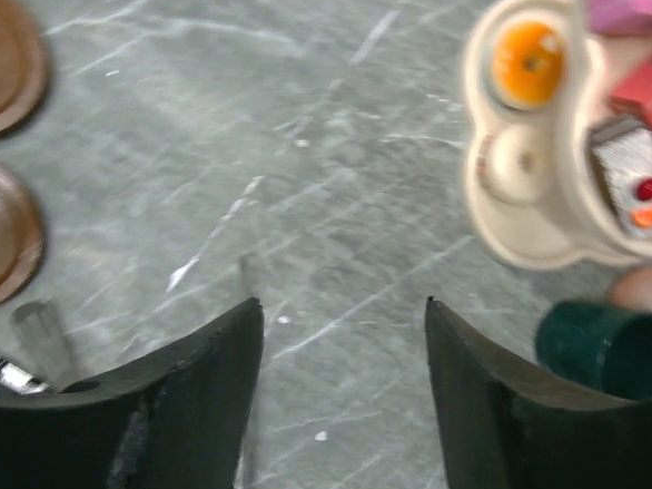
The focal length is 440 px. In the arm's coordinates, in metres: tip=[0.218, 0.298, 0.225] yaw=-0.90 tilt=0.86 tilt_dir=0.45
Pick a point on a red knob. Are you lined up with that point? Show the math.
Red knob: at (648, 188)
Where the gripper would land, going straight down: (291, 265)
Gap right in the picture ≈ 0.172 m
Gap up in the picture ≈ 0.048 m
Picture right, in the arm's axes = (cos(yaw), sin(yaw)) = (cos(-0.90), sin(-0.90)) = (0.622, -0.783)
Picture up, in the arm's axes = (-sin(yaw), cos(yaw)) = (0.783, 0.622)
Move = gap right × picture right + gap up × picture up = 0.172 × (0.622, -0.783) + 0.048 × (0.783, 0.622) = (0.145, -0.105) m
Goal = tip + move = (0.218, 0.298) + (0.145, -0.105) = (0.363, 0.193) m
Length of the move = √(0.145² + (-0.105)²) = 0.179 m
Lined up (within 0.02 m)? 0.179 ≥ 0.02, so no
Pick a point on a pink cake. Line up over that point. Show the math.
Pink cake: at (621, 11)
Where the gripper would land, going straight down: (291, 265)
Gap right in the picture ≈ 0.166 m
Gap up in the picture ≈ 0.144 m
Picture right, in the arm's axes = (cos(yaw), sin(yaw)) = (cos(-0.90), sin(-0.90)) = (0.622, -0.783)
Picture up, in the arm's axes = (-sin(yaw), cos(yaw)) = (0.783, 0.622)
Move = gap right × picture right + gap up × picture up = 0.166 × (0.622, -0.783) + 0.144 × (0.783, 0.622) = (0.216, -0.040) m
Goal = tip + move = (0.218, 0.298) + (0.216, -0.040) = (0.434, 0.258) m
Length of the move = √(0.216² + (-0.040)²) = 0.220 m
Lined up already (within 0.02 m)? 0.220 ≥ 0.02, so no
